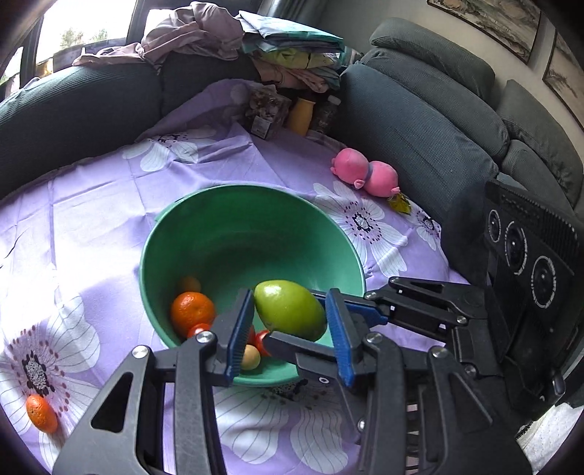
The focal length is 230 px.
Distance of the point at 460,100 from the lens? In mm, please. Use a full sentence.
Seen from the camera, the point at 460,100 lies at a depth of 512 mm.
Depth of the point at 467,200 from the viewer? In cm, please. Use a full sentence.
The depth of the point at 467,200 is 44.6 cm.
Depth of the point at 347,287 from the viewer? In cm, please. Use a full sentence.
Relative to the camera, the point at 347,287 sits at a depth of 22.0 cm.
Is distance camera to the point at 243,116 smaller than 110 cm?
Yes.
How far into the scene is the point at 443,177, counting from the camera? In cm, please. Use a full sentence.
Along the camera's viewing axis, the point at 443,177 is 52.8 cm out.
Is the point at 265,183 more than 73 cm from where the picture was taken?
No.
